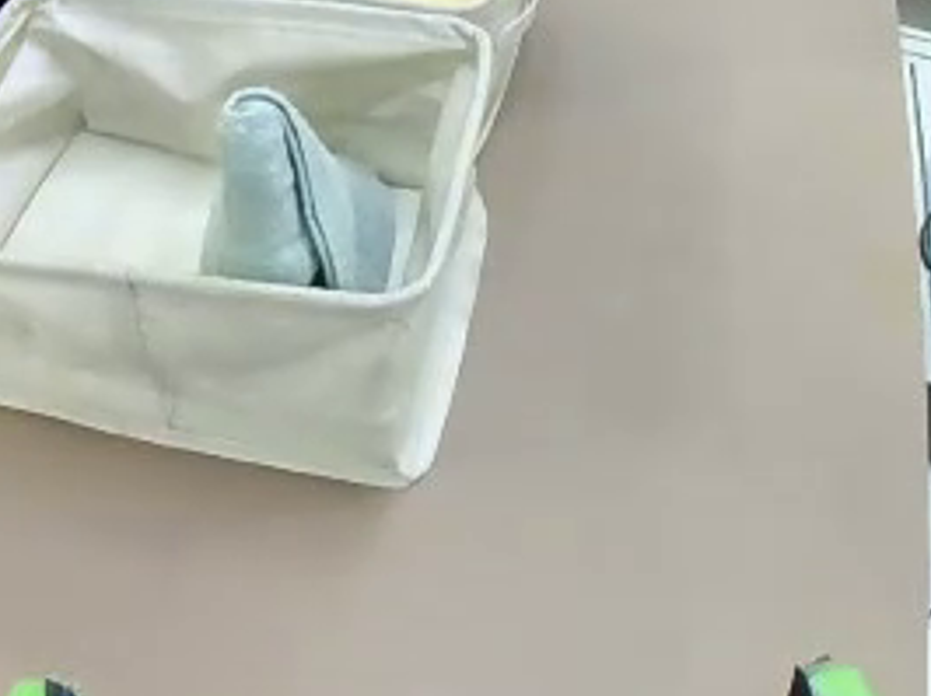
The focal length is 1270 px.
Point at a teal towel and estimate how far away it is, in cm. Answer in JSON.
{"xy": [306, 218], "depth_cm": 54.4}
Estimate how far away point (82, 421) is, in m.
0.645
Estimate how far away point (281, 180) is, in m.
0.520
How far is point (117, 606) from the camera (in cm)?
58.6
